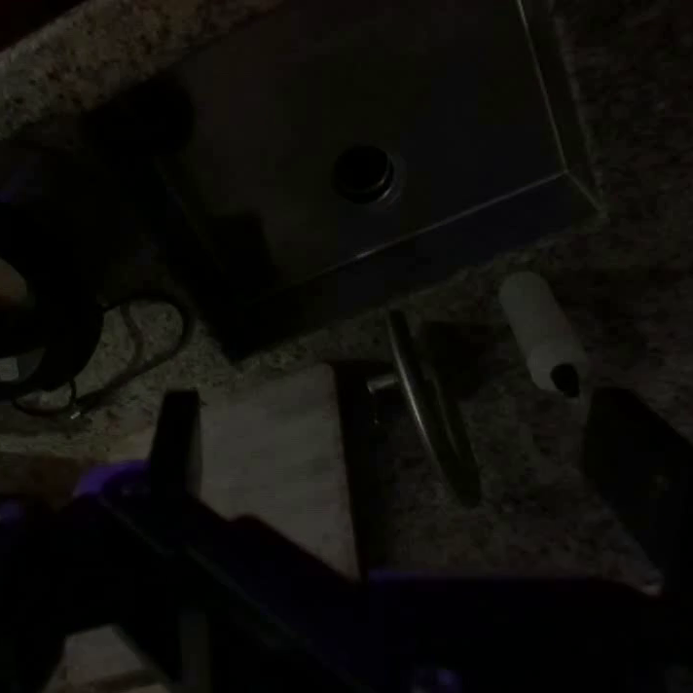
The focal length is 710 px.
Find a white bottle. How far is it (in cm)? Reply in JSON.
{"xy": [538, 326], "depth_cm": 83.2}
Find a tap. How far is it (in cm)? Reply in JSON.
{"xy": [420, 398], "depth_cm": 63.2}
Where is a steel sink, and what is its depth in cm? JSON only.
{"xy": [484, 229], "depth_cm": 97.8}
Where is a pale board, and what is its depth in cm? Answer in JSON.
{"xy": [280, 447], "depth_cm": 93.1}
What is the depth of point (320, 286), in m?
1.068
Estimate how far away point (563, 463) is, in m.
0.779
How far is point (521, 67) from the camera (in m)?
0.912
